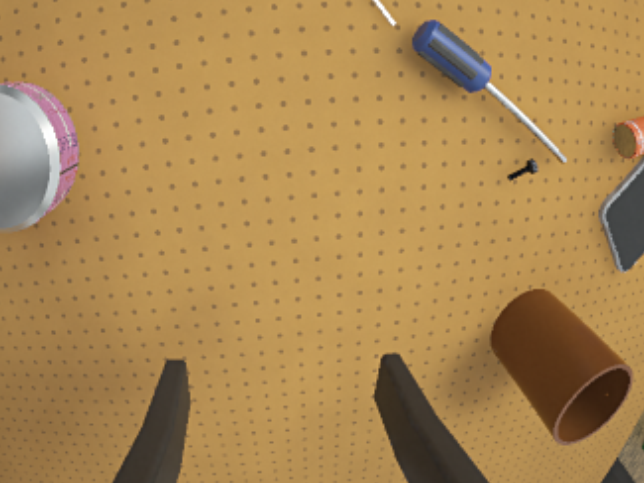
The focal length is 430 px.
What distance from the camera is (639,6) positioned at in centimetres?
22.7

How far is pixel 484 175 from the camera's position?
0.257 meters

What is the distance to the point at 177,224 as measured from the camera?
239mm

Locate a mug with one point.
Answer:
[559,365]

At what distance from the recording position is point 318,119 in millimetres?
229

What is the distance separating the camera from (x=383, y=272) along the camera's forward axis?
0.272 meters

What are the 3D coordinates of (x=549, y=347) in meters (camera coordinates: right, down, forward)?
(0.151, 0.067, 0.246)

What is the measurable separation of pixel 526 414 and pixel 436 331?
165 millimetres

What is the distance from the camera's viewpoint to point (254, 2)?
7.86 inches

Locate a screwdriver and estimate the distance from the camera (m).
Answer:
(468, 70), 0.209 m

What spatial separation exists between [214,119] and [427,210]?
13.8 cm

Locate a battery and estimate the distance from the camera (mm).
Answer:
[643, 135], 238 mm

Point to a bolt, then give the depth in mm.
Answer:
(528, 167), 254 mm

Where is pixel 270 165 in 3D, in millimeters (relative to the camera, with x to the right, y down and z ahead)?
(-28, -43, 235)

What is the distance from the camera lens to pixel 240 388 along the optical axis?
29.2 cm

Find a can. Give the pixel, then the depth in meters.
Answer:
[8, 155], 0.174 meters

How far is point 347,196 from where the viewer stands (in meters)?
0.249

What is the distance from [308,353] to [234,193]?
123 millimetres
